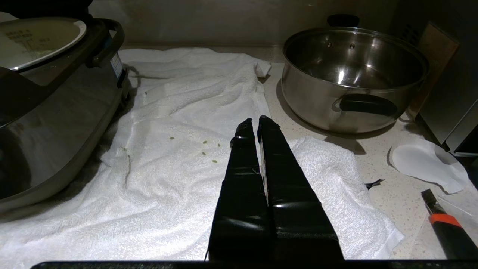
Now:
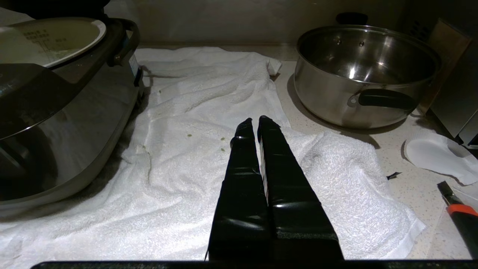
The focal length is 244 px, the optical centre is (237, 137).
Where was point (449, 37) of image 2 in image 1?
[438, 41]
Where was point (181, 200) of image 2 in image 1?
[156, 205]
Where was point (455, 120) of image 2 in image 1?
[443, 126]
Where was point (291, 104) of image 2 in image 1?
[278, 107]
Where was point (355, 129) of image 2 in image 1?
[341, 134]
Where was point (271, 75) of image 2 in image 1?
[260, 77]
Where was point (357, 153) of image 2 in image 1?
[335, 160]
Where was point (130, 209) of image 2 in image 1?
[104, 213]
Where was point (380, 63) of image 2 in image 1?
[369, 66]
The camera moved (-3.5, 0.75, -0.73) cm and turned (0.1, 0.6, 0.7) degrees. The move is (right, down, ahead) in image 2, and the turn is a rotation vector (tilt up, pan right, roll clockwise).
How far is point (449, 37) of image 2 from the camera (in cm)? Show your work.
Same point in image 1: (438, 41)
Lens distortion: small
Corrected for the turn = (438, 41) rotated by (-0.1, -0.6, -0.7) degrees = (432, 40)
Disparity in x = 432 - 449 = -17 px
Pixels from centre = 432 - 237 = 195 px
Depth = (focal length * move right - pixels from centre * move ahead) / disparity = (244 * (-3.5) - 195 * (-0.73)) / (-17) = (-854 - (-142.35)) / (-17) = -711.65 / (-17) = 41.9 cm
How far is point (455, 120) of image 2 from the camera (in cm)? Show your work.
Same point in image 1: (443, 126)
Lens distortion: small
Corrected for the turn = (443, 126) rotated by (-0.1, -0.6, -0.7) degrees = (438, 124)
Disparity in x = 438 - 455 = -17 px
Pixels from centre = 438 - 237 = 201 px
Depth = (focal length * move right - pixels from centre * move ahead) / disparity = (244 * (-3.5) - 201 * (-0.73)) / (-17) = (-854 - (-146.73)) / (-17) = -707.27 / (-17) = 41.6 cm
